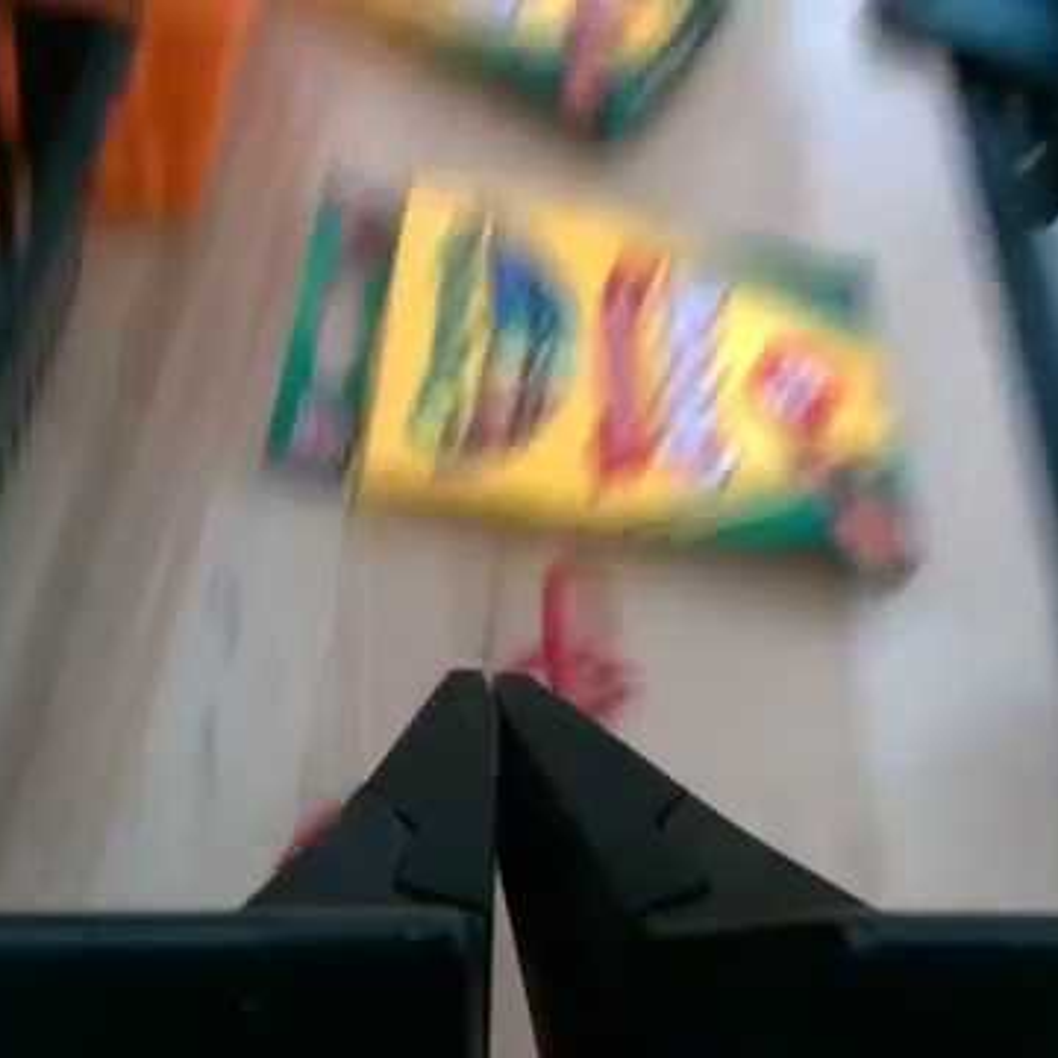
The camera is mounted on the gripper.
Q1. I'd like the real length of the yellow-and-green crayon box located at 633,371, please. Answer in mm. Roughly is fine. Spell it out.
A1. ninety-seven millimetres

